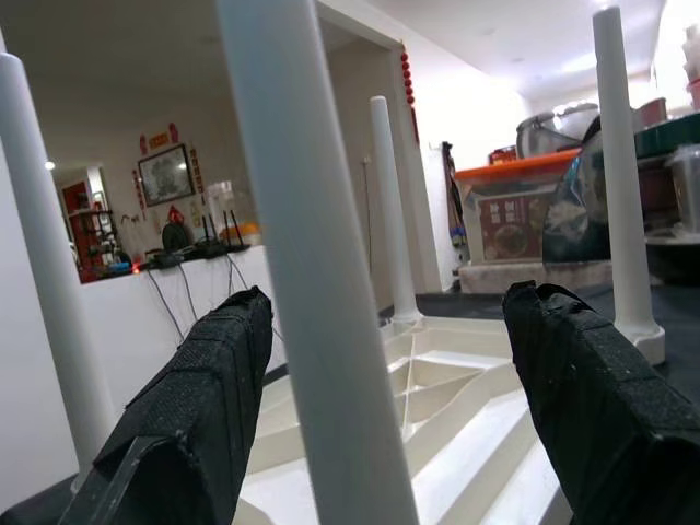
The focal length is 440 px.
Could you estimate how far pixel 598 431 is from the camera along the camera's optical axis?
67 millimetres

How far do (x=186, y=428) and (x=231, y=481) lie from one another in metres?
0.020

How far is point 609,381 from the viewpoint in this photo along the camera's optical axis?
65 mm

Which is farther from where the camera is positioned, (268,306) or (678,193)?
(678,193)

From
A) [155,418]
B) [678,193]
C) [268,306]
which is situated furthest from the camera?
[678,193]

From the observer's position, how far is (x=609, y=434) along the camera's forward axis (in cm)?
6.5

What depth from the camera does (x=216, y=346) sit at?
0.247 ft

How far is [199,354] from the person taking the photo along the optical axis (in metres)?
0.073

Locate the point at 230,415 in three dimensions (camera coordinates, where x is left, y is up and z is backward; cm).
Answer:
(2.0, -2.7, -7.4)

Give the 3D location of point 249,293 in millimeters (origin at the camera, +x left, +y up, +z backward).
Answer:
(23, -9, -101)

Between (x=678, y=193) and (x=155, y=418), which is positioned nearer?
(x=155, y=418)

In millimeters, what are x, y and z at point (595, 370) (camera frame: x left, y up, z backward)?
(-38, -18, -68)

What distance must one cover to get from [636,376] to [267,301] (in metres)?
0.072

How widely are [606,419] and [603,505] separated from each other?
0.044 feet

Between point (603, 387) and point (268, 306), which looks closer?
point (603, 387)

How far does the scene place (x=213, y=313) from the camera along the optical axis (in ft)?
0.298

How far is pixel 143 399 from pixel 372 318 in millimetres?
63

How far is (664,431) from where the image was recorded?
0.058m

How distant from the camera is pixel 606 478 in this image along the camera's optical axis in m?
0.066

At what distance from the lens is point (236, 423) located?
7.8 cm

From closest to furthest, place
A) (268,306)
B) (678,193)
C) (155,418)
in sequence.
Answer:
(155,418) < (268,306) < (678,193)

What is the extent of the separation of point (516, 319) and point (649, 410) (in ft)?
0.131
